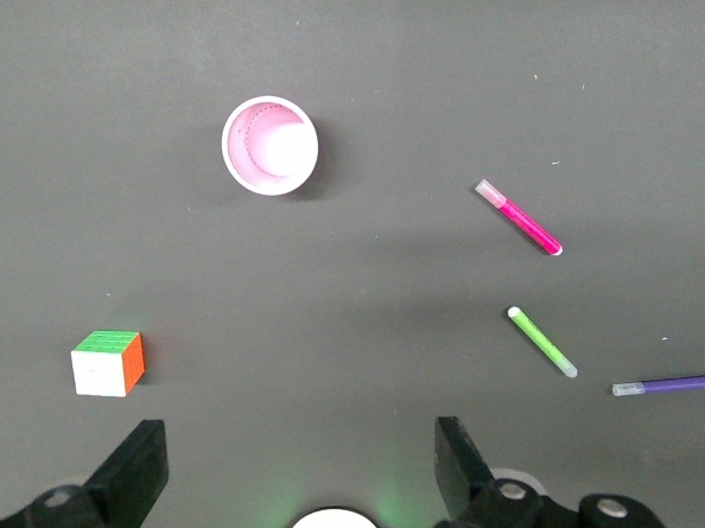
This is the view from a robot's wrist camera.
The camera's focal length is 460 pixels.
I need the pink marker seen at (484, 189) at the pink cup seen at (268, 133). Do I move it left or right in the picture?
Left.
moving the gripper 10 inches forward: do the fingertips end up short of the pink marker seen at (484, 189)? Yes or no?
Yes.
